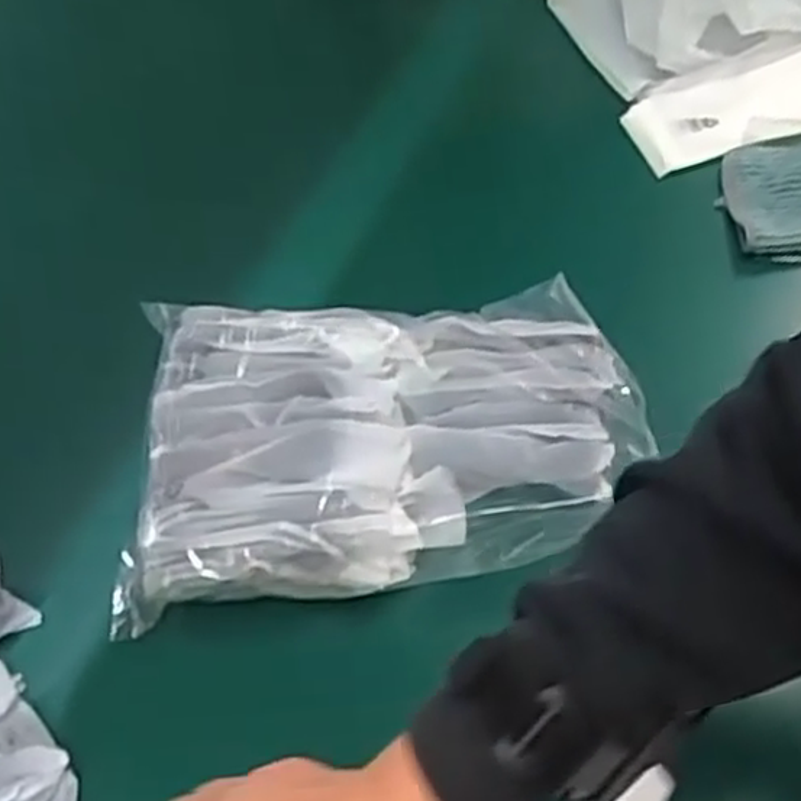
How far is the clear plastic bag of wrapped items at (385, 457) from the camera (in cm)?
60.5
